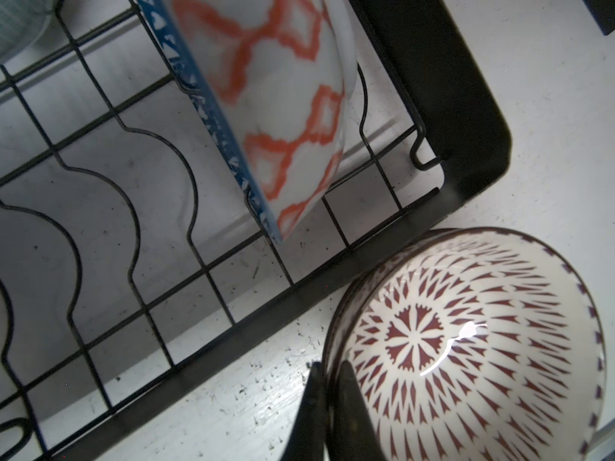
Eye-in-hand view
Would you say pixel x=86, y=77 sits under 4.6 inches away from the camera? no
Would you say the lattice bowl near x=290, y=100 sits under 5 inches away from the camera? yes
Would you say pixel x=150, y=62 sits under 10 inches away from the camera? yes
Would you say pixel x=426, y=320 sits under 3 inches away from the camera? no
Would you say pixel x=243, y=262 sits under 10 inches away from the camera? yes
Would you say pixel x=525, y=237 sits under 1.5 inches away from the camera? no
